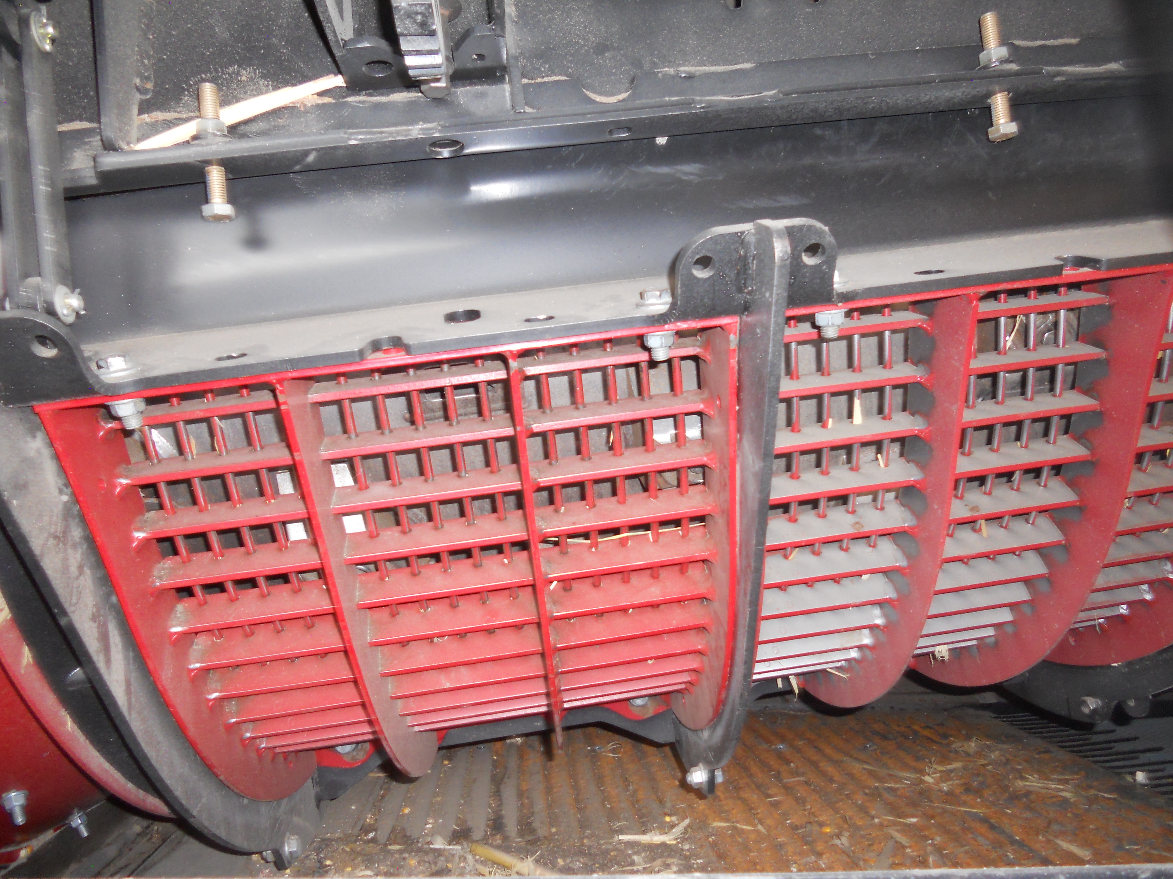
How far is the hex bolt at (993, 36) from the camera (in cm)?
65.0
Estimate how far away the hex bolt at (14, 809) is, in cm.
82.5
